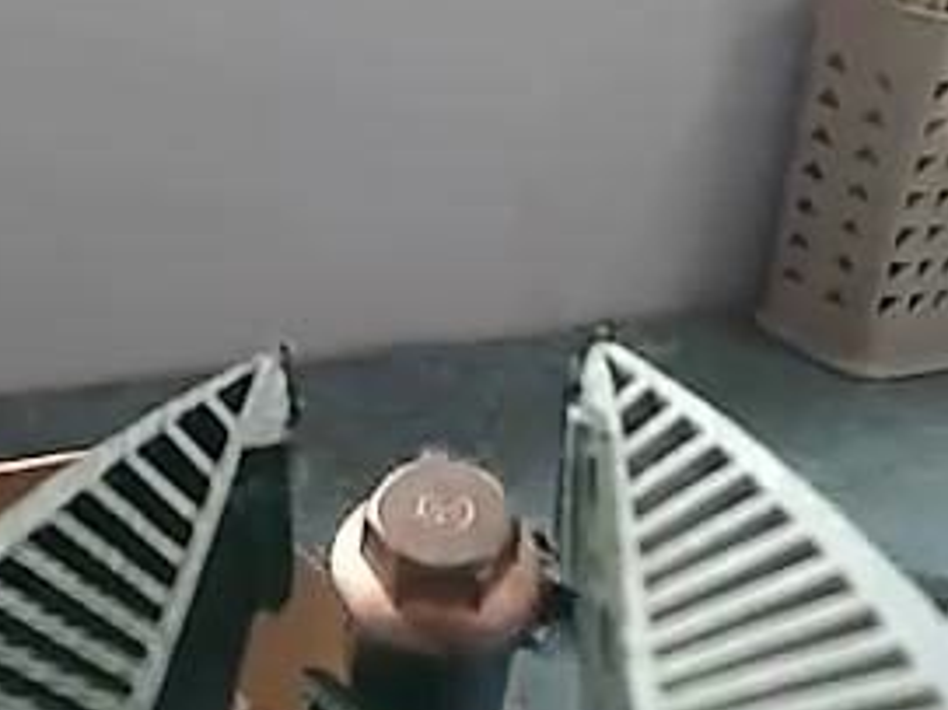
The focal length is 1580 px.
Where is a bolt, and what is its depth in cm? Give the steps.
Pixel: (435, 526)
Endpoints: (362, 529), (515, 529)
Span in pixels = 515 - 362 = 153 px
Physical span ≈ 1.5 cm
Depth = focal length * physical span / span in pixels = 1580 * 1.5 / 153 = 15.5 cm
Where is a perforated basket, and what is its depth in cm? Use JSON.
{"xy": [946, 152], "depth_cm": 63.5}
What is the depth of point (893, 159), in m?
0.63
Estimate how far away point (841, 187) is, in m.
0.66
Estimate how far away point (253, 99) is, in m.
0.55
